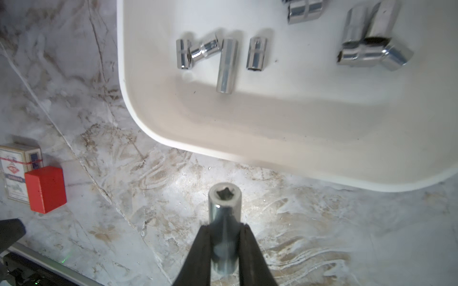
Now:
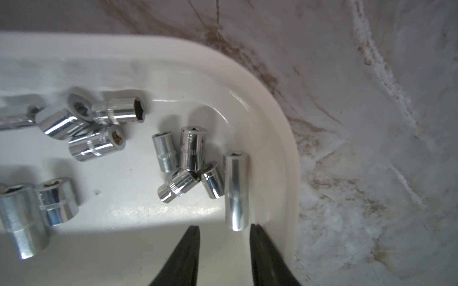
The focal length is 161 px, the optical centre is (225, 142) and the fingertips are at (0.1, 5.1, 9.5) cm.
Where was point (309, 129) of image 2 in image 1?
out of view
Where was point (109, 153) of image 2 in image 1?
[307, 20]
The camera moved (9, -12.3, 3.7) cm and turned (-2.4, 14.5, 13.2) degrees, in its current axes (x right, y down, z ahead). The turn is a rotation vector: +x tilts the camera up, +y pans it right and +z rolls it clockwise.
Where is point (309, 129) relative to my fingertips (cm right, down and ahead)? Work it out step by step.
Same point in image 1: out of view, so can't triangulate
Depth ~ 12.9 cm
Right of the camera = (x - centre x) * depth / focal length = (309 - 225) * 12.9 / 161 = 6.7 cm
Down from the camera = (y - centre y) * depth / focal length = (129 - 142) * 12.9 / 161 = -1.0 cm
Offset = (right, down, depth) - fingertips = (6.7, -1.0, 12.9) - (0.1, 5.1, 9.5) = (6.6, -6.1, 3.4) cm
Between the fingers? no
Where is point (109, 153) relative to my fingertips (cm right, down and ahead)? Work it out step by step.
Same point in image 1: (307, 20)
Lens distortion: small, but non-square pixels can throw off triangulation
Depth ~ 10.7 cm
Right of the camera = (x - centre x) * depth / focal length = (109 - 225) * 10.7 / 161 = -7.7 cm
Down from the camera = (y - centre y) * depth / focal length = (153 - 142) * 10.7 / 161 = 0.7 cm
Offset = (right, down, depth) - fingertips = (-7.7, 0.7, 10.7) - (0.1, 5.1, 9.5) = (-7.8, -4.4, 1.2) cm
Between the fingers? no
